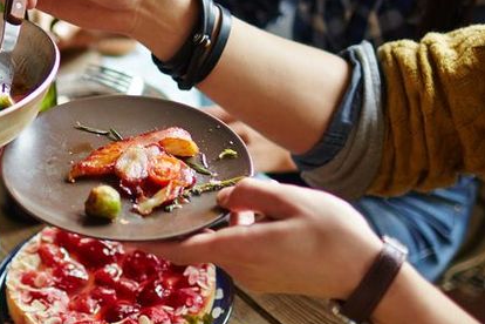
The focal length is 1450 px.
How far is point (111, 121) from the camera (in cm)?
140.6
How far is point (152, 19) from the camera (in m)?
1.465
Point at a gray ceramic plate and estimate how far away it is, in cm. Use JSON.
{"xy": [72, 144], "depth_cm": 137.9}
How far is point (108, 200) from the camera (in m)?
1.283
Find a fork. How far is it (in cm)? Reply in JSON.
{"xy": [12, 6], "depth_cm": 135.2}
